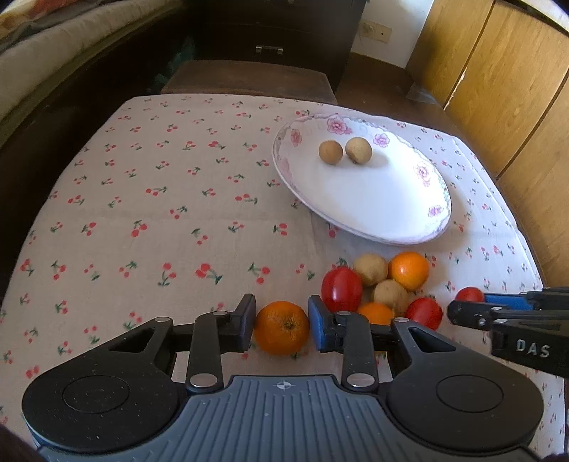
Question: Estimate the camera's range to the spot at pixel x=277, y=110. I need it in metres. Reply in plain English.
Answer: The distance from the camera to the spot at pixel x=277, y=110 is 0.332 m.

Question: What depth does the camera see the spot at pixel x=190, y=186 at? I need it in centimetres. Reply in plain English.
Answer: The spot at pixel x=190, y=186 sits 22.6 cm from the camera.

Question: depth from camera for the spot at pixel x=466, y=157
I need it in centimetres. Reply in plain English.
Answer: The spot at pixel x=466, y=157 lies at roughly 36.2 cm from the camera.

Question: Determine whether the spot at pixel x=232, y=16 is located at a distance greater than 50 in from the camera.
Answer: no

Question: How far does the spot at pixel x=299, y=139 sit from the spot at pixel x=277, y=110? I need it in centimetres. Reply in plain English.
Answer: The 3D distance between the spot at pixel x=277, y=110 and the spot at pixel x=299, y=139 comes to 9.9 cm.

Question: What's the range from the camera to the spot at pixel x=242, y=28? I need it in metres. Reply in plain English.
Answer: From where the picture was taken, the spot at pixel x=242, y=28 is about 0.661 m away.

